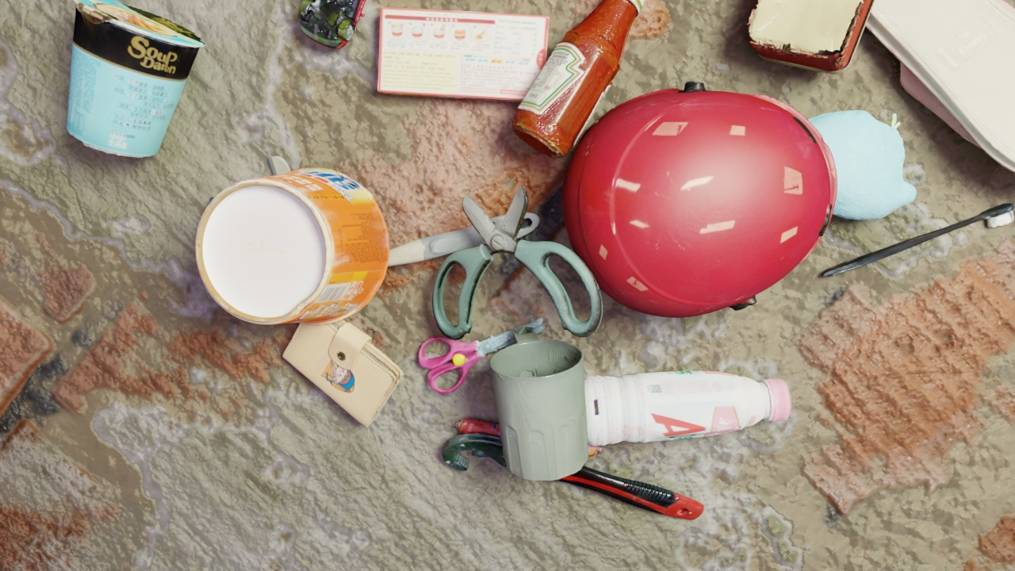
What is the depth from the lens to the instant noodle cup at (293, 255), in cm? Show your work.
Edge pixels: (195, 248), (390, 248)
Actual span across the view ≈ 17.3 cm
Span in the image = 390 − 195 = 195 px
Focal length ≈ 730 px
Distance from the camera = focal length × actual span ÷ span in the image = 730 × 17.3 ÷ 195 = 64.8 cm
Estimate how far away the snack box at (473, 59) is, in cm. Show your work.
Edge pixels: (377, 50), (546, 60)
Actual span across the view ≈ 15.8 cm
Span in the image = √((546 − 377)² + (60 − 50)²) = 169 px
Distance from the camera = focal length × actual span ÷ span in the image = 730 × 15.8 ÷ 169 = 68.2 cm
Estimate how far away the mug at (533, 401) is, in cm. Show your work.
Edge pixels: (532, 339), (553, 481)
Actual span across the view ≈ 13.4 cm
Span in the image = √((553 − 532)² + (481 − 339)²) = 144 px
Distance from the camera = focal length × actual span ÷ span in the image = 730 × 13.4 ÷ 144 = 67.9 cm
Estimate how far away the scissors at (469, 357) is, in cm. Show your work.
Edge pixels: (417, 352), (543, 330)
Actual span across the view ≈ 12.9 cm
Span in the image = √((543 − 417)² + (352 − 330)²) = 128 px
Distance from the camera = focal length × actual span ÷ span in the image = 730 × 12.9 ÷ 128 = 73.6 cm
